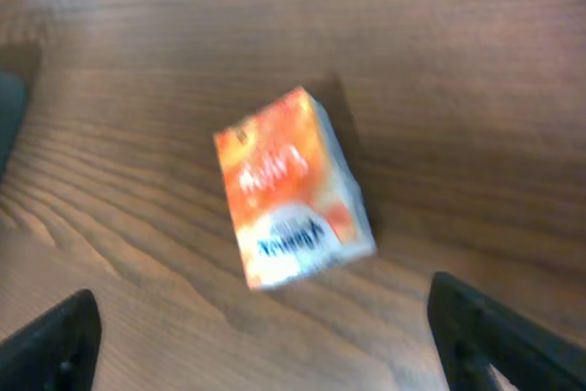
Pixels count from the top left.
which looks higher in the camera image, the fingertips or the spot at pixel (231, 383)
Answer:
The fingertips.
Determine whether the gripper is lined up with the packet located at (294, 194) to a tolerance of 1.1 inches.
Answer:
Yes
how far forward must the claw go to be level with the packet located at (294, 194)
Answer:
About 6.6 centimeters.
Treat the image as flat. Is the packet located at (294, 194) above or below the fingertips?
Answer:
Above.
